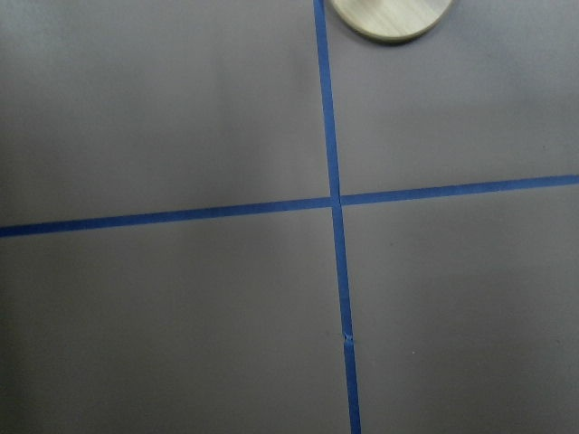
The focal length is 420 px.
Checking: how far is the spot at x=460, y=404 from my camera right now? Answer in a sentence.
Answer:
Its depth is about 0.410 m.
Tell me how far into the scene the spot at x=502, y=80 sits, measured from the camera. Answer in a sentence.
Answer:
Its depth is about 0.398 m.
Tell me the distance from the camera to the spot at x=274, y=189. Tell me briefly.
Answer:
0.397 m.
